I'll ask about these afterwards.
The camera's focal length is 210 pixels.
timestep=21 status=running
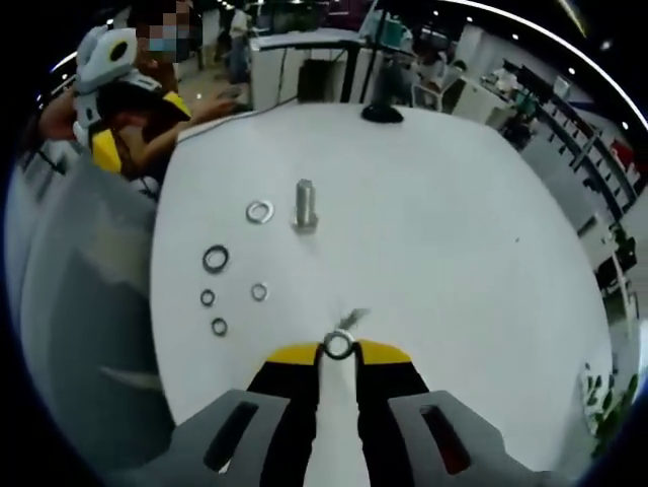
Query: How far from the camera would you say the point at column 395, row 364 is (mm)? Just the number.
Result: 77
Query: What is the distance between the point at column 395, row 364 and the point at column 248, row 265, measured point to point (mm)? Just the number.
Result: 192
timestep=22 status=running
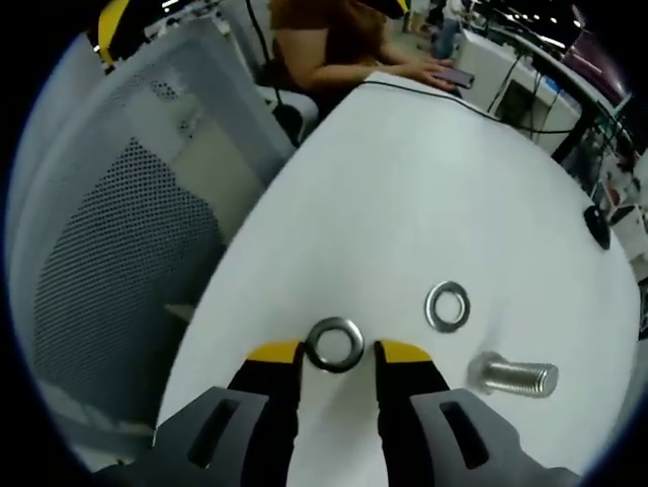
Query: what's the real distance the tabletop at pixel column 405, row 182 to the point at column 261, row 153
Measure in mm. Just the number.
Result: 129
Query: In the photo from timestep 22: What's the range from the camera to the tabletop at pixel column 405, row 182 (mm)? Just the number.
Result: 169
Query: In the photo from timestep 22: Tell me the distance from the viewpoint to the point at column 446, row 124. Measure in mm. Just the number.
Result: 204
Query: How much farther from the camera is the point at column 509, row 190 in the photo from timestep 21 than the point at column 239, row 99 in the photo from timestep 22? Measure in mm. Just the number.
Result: 271
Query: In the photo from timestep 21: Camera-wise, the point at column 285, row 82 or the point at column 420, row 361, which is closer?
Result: point at column 420, row 361
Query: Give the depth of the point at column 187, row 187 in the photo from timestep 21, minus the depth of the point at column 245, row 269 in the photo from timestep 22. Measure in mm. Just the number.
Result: 129
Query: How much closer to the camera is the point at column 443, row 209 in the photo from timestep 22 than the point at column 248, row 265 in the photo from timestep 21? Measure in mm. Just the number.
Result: 67
